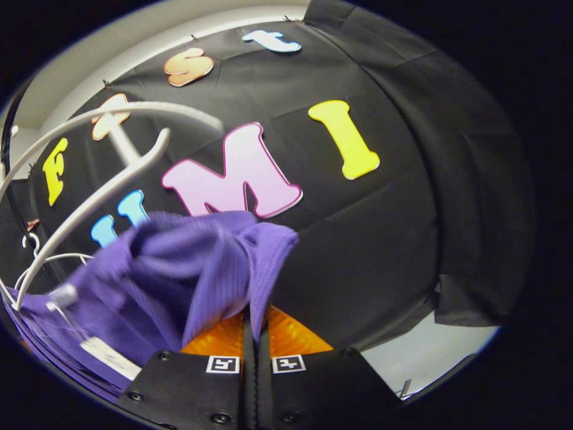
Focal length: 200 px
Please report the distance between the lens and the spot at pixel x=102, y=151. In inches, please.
around 16.1 inches
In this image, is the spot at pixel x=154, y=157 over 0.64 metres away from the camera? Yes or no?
no
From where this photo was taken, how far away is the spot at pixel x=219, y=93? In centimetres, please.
around 47.2 centimetres
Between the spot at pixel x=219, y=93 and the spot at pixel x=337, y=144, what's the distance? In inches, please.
around 16.4 inches
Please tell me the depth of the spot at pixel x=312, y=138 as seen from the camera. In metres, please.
around 0.528 metres
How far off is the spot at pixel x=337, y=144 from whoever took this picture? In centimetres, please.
around 54.3 centimetres
